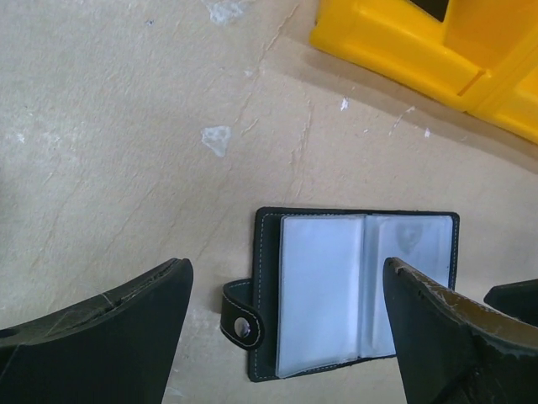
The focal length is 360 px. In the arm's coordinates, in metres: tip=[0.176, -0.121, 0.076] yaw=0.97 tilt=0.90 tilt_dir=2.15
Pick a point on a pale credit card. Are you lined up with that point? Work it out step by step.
Pale credit card: pixel (414, 240)
Going straight down, the gripper lands at: (241, 246)
Error right in the picture ≈ 0.118 m
Error up in the picture ≈ 0.000 m
Picture right, in the arm's axes = (cos(yaw), sin(yaw)) = (cos(0.97), sin(0.97)) = (0.565, 0.825)
Picture up, in the arm's axes = (-sin(yaw), cos(yaw)) = (-0.825, 0.565)
Move = error right · picture right + error up · picture up = 0.118 · (0.565, 0.825) + 0.000 · (-0.825, 0.565) = (0.067, 0.097) m
Goal = tip + move = (0.176, -0.121) + (0.067, 0.097) = (0.243, -0.024) m
Length of the move = √(0.067² + 0.097²) = 0.118 m
Lined up (within 0.02 m)? 0.118 ≥ 0.02, so no
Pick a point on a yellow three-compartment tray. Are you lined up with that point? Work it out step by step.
Yellow three-compartment tray: pixel (447, 59)
Going straight down, the gripper lands at: (241, 246)
Error right in the picture ≈ 0.108 m
Error up in the picture ≈ 0.108 m
Picture right, in the arm's axes = (cos(yaw), sin(yaw)) = (cos(0.97), sin(0.97)) = (0.565, 0.825)
Picture up, in the arm's axes = (-sin(yaw), cos(yaw)) = (-0.825, 0.565)
Move = error right · picture right + error up · picture up = 0.108 · (0.565, 0.825) + 0.108 · (-0.825, 0.565) = (-0.028, 0.150) m
Goal = tip + move = (0.176, -0.121) + (-0.028, 0.150) = (0.148, 0.029) m
Length of the move = √((-0.028)² + 0.150²) = 0.153 m
Lined up (within 0.02 m)? 0.153 ≥ 0.02, so no
